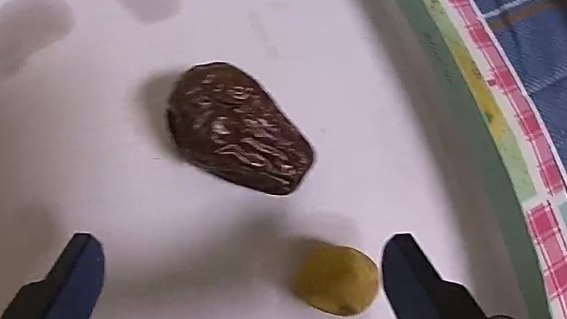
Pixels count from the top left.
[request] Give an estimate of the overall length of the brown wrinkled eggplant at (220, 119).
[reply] Probably 5.5 centimetres.
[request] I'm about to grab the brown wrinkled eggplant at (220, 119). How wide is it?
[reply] Something like 3.4 centimetres.
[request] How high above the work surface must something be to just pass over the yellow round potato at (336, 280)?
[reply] Its top is 2.1 centimetres up.
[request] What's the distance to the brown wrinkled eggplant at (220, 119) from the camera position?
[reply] It's 14.2 centimetres away.
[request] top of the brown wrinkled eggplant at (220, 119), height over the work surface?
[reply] It reaches 3.3 centimetres.
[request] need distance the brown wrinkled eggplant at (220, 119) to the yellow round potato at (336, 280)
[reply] Straight line: 6.5 centimetres.
